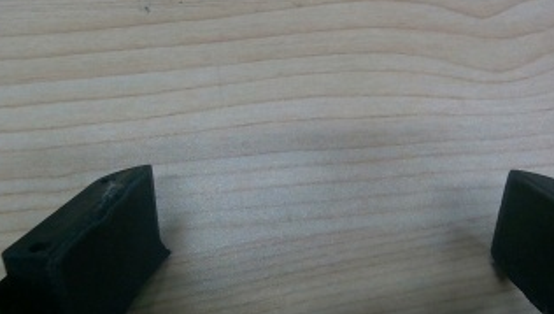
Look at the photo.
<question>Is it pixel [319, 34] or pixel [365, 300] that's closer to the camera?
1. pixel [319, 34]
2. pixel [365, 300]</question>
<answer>2. pixel [365, 300]</answer>
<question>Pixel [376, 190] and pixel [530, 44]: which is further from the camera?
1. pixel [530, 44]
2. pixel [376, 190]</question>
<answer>1. pixel [530, 44]</answer>
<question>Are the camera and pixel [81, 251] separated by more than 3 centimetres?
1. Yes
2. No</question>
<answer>1. Yes</answer>
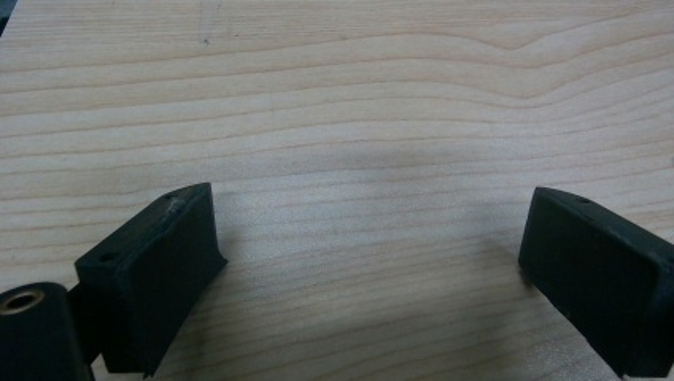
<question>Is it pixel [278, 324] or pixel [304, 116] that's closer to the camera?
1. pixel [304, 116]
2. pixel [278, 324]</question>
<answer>2. pixel [278, 324]</answer>
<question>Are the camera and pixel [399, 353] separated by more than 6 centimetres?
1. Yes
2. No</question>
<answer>1. Yes</answer>
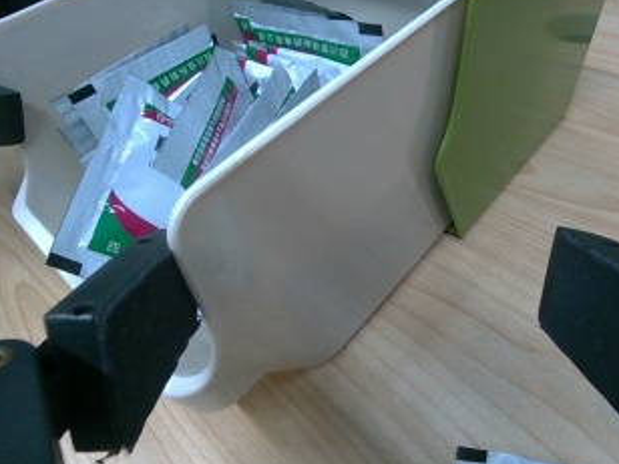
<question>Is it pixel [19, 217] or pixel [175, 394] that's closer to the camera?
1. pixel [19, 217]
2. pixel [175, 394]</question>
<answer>2. pixel [175, 394]</answer>
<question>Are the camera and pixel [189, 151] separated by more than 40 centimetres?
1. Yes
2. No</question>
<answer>2. No</answer>
